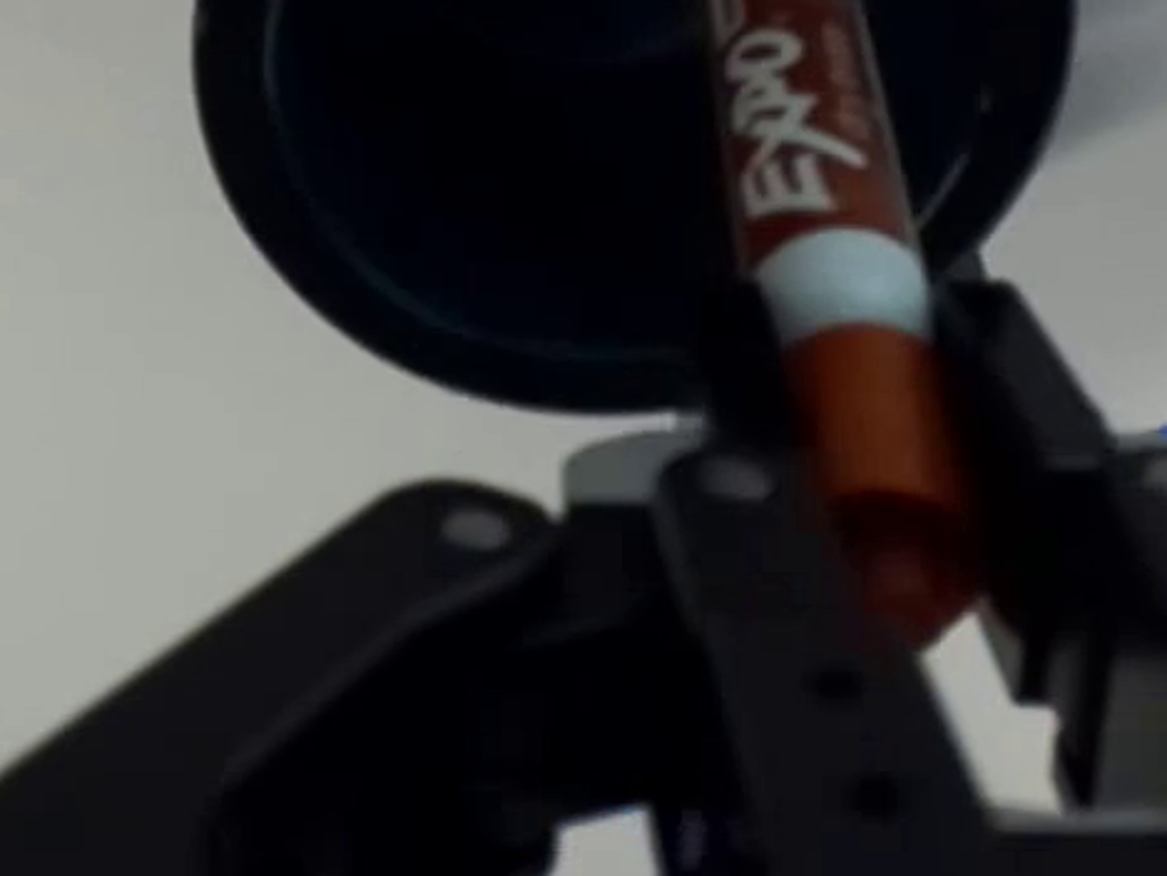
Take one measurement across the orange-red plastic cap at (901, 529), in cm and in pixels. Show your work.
Actual span ≈ 2.8 cm
Edge pixels: (851, 326), (929, 640)
Apparent span = √((929 − 851)² + (640 − 326)²) = 324 px
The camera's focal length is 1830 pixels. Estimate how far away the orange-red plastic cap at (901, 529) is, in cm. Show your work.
Distance from the camera = focal length × actual span / apparent span = 1830 × 2.8 / 324 = 15.8 cm
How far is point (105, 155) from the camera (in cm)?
32.6
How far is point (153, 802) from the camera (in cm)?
9.4
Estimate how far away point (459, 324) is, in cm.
23.7
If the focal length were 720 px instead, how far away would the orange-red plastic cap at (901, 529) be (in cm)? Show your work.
Distance from the camera = focal length × actual span / apparent span = 720 × 2.8 / 324 = 6.2 cm
